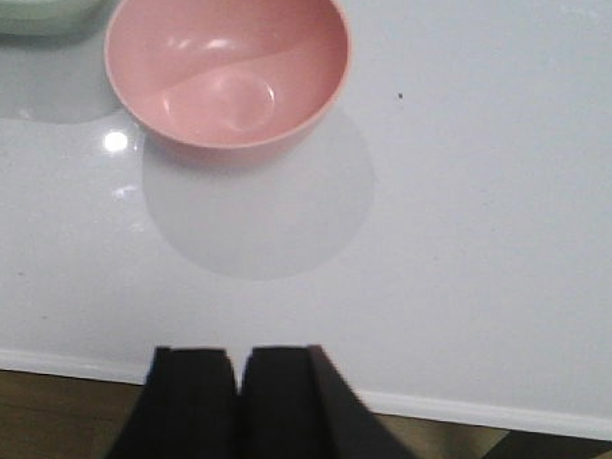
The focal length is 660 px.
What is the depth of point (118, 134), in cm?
40.7
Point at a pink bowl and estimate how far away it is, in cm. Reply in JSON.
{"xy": [228, 47], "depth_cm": 40.5}
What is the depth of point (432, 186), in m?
0.386
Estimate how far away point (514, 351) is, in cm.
34.1
